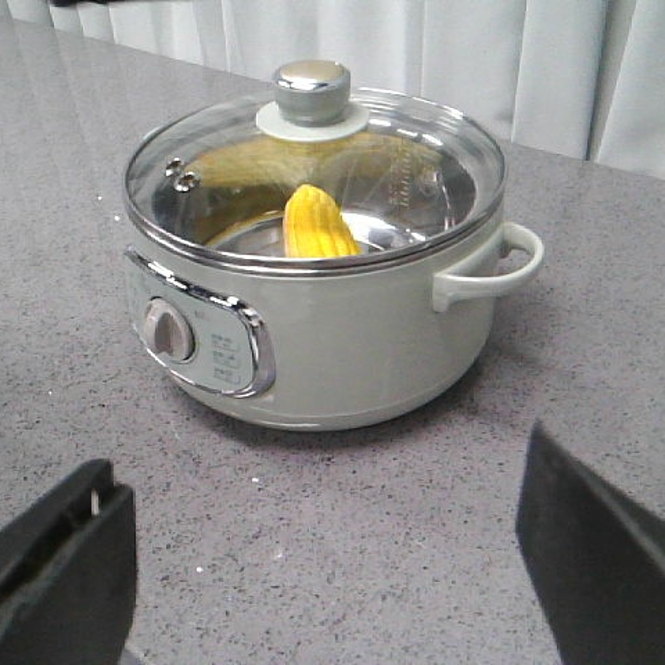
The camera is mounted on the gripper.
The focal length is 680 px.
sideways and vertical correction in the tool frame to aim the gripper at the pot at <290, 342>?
The sideways and vertical offset from the gripper's axis to the pot at <290, 342> is 0.015 m to the left and 0.070 m down.
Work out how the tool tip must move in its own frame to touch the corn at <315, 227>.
Measured from the fingertips in the gripper frame, the corn at <315, 227> lies 0.001 m to the left, 0.033 m down and 0.349 m forward.
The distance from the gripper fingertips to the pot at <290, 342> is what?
Around 0.249 m to the pot at <290, 342>.
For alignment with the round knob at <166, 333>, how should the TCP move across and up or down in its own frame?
The alignment correction needed for the round knob at <166, 333> in the tool frame is 0.086 m to the left and 0.074 m down.
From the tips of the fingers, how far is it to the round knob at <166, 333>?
The fingertips are 0.286 m from the round knob at <166, 333>.
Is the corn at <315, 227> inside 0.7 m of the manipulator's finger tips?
yes
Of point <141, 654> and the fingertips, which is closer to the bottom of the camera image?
Point <141, 654> is nearer the bottom of the camera image than the fingertips.
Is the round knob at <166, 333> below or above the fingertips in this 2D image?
In the 2D image, the round knob at <166, 333> is above the fingertips.
